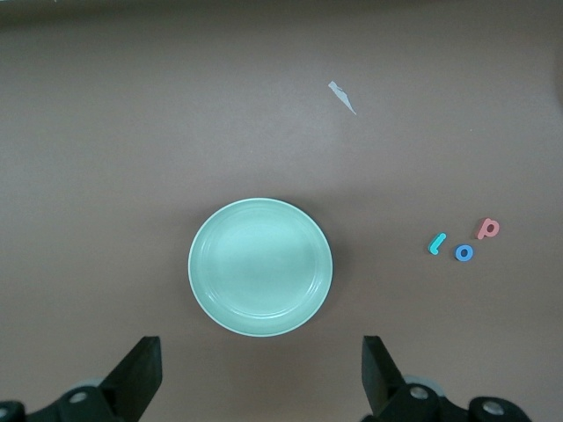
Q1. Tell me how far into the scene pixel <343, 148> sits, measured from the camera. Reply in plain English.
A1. The picture puts pixel <343, 148> at a depth of 46.8 centimetres.

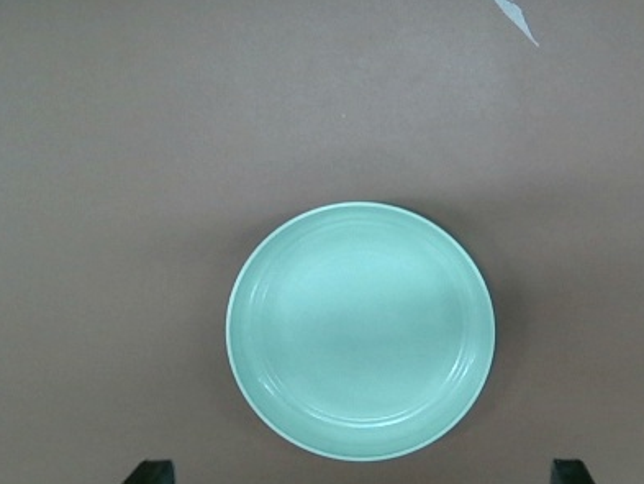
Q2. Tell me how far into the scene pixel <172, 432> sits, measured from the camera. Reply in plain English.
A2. The picture puts pixel <172, 432> at a depth of 52.7 centimetres.

